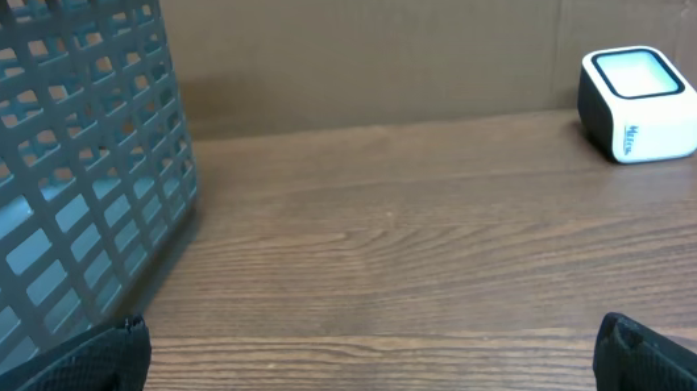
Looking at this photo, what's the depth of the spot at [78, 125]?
~28.0 centimeters
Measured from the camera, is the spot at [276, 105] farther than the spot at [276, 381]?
yes
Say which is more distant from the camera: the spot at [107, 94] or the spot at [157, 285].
the spot at [157, 285]
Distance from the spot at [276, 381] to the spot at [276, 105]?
~45.6 centimeters
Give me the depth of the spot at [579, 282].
~31.3 centimeters
